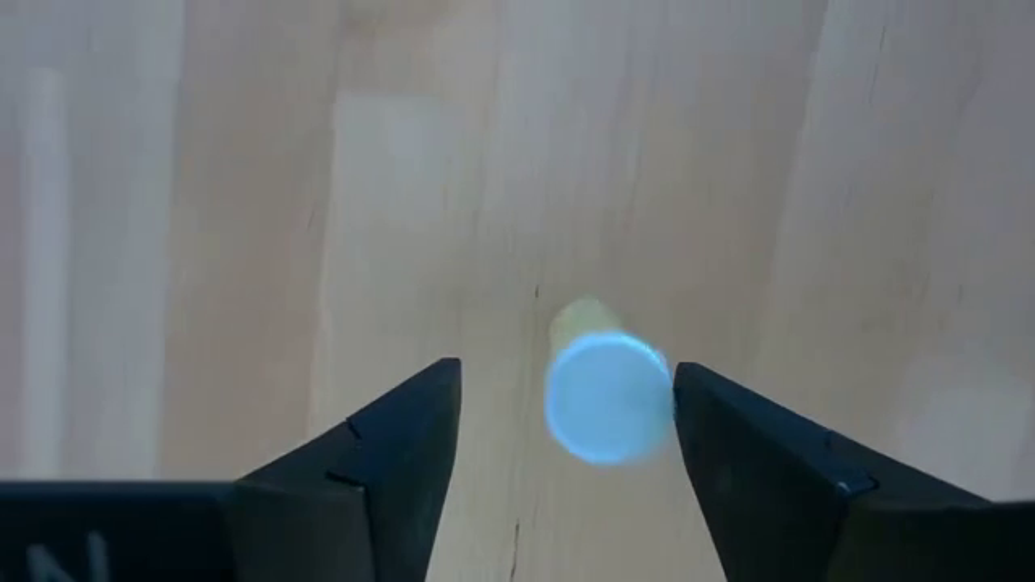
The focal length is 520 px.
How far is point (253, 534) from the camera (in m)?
0.038
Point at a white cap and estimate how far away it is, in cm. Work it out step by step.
Pixel: (608, 379)
Edge pixels: (609, 332), (609, 463)
Apparent size = 463 - 332 = 131 px
Real size: about 2.7 cm
Distance = focal length * real size / apparent size = 520 * 2.7 / 131 = 10.7 cm
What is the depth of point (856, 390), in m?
0.168
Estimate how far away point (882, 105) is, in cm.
15.6
